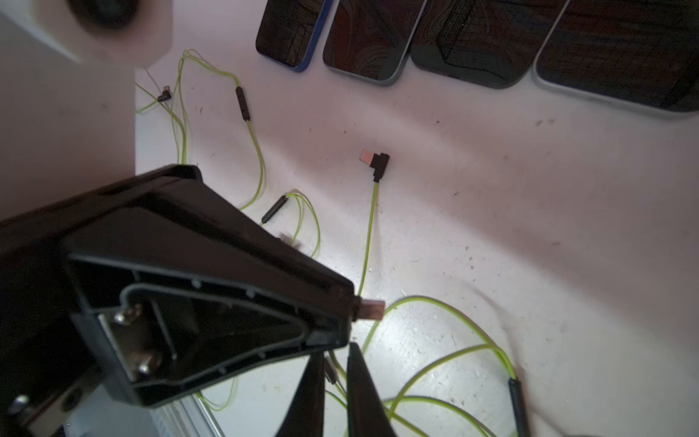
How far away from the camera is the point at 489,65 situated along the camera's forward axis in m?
0.146

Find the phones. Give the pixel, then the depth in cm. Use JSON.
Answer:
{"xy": [378, 38], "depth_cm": 18.1}

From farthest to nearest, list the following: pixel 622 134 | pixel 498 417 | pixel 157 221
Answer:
1. pixel 498 417
2. pixel 622 134
3. pixel 157 221

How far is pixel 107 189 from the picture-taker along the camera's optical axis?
0.083m

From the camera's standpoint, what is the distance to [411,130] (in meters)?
0.176

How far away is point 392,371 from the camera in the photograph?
0.186 metres

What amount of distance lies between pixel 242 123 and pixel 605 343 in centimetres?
32.5

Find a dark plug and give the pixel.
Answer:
[372, 308]

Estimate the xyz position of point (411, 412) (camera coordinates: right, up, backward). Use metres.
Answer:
(0.054, -0.132, -0.178)

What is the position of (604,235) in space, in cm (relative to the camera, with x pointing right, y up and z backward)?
(13.8, -0.8, -12.6)

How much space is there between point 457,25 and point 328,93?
0.337ft

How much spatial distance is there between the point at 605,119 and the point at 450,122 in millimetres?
74

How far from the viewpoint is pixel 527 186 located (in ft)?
0.464

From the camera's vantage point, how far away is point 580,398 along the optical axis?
0.131 metres

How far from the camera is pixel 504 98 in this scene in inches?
5.77

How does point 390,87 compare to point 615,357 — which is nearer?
point 615,357

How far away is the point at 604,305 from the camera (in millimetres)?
126

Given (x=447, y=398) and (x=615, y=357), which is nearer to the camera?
(x=615, y=357)

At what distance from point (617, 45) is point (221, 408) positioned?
44.4 cm
